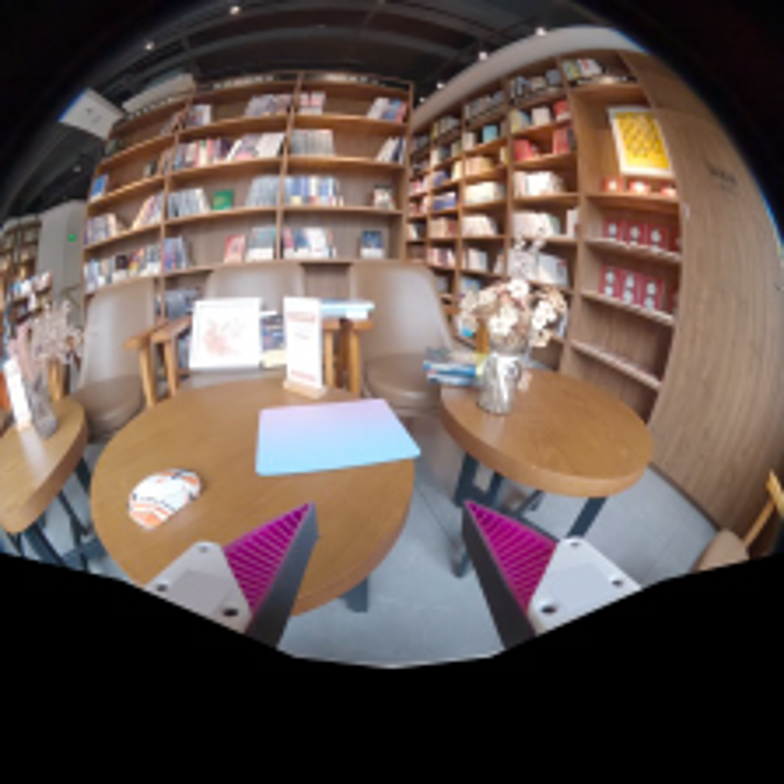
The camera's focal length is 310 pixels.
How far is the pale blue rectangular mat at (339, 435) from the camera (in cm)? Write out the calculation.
Physical size ≈ 25.8 cm
Endpoints: (257, 444), (404, 429)
Apparent size = √((404 − 257)² + (444 − 429)²) = 148 px
Depth = focal length × physical size / apparent size = 310 × 25.8 / 148 = 54.0 cm
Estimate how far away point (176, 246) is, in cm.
149.2
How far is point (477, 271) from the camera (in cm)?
279.6
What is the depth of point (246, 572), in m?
0.084
